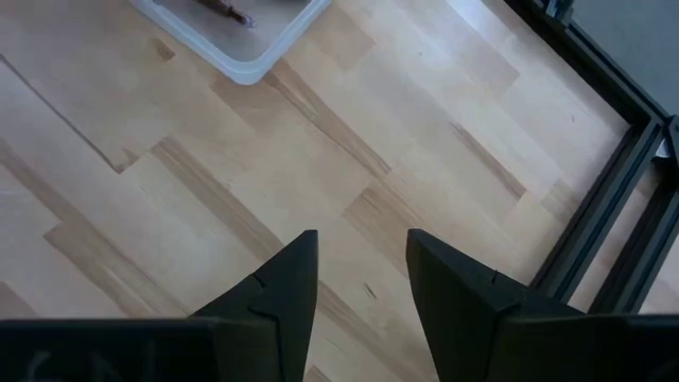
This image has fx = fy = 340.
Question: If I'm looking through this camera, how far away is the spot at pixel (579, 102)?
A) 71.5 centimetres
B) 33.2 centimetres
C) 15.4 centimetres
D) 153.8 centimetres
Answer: B)

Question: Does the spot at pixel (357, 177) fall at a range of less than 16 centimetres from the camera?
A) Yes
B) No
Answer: B)

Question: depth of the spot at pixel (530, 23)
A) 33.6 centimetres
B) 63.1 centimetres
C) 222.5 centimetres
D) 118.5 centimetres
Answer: A)

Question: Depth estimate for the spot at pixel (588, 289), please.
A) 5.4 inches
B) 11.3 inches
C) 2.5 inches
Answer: B)

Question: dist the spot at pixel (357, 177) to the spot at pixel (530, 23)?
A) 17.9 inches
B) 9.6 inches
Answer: B)

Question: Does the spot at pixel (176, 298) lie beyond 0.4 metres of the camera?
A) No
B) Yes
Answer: A)

